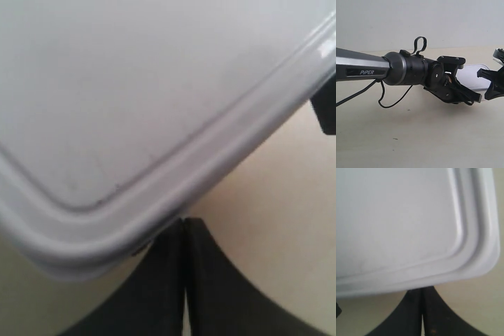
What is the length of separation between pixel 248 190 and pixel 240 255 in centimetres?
3.3

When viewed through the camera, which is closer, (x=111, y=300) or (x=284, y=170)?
(x=111, y=300)

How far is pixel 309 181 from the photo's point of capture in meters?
0.186

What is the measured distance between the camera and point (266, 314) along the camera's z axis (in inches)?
2.55

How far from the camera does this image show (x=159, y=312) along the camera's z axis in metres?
0.066

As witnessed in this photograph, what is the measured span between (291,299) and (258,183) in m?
0.057

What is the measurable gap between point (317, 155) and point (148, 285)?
5.77 inches

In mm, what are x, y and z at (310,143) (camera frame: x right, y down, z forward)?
(81, -14, 192)

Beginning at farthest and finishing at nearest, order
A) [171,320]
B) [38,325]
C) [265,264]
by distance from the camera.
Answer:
[265,264] > [38,325] > [171,320]

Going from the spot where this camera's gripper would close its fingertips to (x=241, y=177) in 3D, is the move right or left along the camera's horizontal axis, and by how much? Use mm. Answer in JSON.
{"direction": "right", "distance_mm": 32}

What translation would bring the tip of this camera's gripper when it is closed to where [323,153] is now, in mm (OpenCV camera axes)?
(82, -35, 71)

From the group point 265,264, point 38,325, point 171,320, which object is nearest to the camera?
point 171,320

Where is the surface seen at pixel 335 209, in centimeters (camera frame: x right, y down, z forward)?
(9.0, 2.2, 18.5)

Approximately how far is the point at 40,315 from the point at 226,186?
0.100 m

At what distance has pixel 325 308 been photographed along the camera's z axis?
171 mm

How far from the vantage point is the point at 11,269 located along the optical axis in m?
0.148

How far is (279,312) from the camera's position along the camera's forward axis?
66mm

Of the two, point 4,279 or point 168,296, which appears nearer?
point 168,296

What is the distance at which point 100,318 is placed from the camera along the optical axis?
0.212 feet

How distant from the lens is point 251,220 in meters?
0.174

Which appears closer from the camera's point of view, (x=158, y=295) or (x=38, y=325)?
(x=158, y=295)

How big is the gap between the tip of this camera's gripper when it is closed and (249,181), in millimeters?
71

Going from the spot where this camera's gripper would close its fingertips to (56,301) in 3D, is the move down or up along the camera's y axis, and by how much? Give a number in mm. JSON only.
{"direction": "down", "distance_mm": 29}

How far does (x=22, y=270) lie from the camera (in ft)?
0.486

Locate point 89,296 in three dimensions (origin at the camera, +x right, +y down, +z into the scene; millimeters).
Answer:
(-33, 54, 151)

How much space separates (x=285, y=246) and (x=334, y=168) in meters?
0.055
